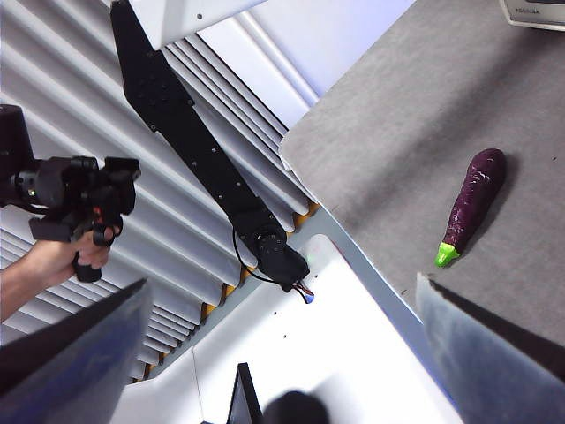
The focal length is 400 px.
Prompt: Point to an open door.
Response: This photo doesn't show any open door.

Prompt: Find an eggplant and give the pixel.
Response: 474,201

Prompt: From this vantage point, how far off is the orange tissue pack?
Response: I can't spot any orange tissue pack.

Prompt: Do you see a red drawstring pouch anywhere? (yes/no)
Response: No.

